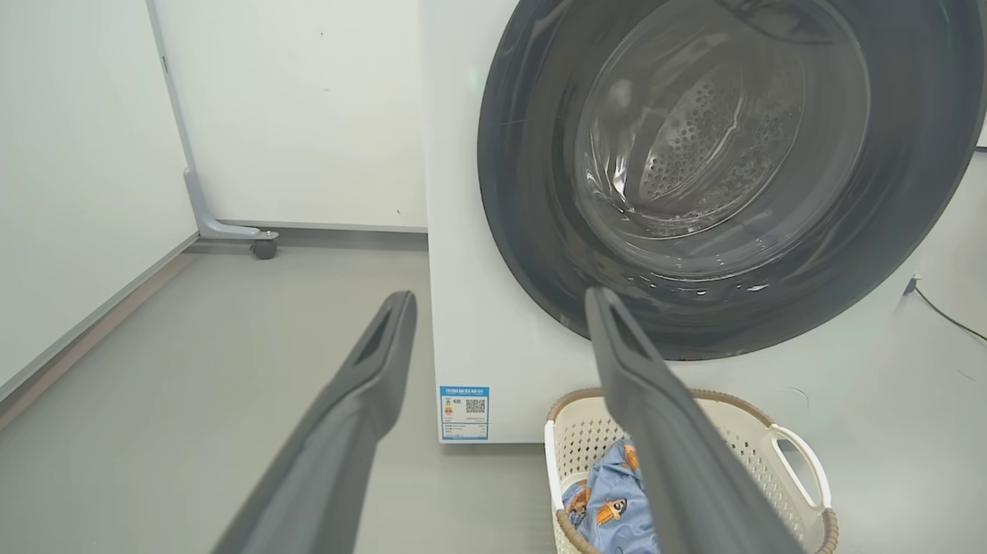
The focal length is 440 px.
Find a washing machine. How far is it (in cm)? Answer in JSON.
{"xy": [708, 74], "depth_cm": 44.0}
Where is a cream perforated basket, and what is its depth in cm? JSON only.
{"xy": [581, 430], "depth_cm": 59.8}
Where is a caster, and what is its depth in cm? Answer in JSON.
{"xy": [264, 248], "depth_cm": 115.3}
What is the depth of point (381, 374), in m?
0.086
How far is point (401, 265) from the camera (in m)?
1.163
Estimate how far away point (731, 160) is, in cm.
49.8
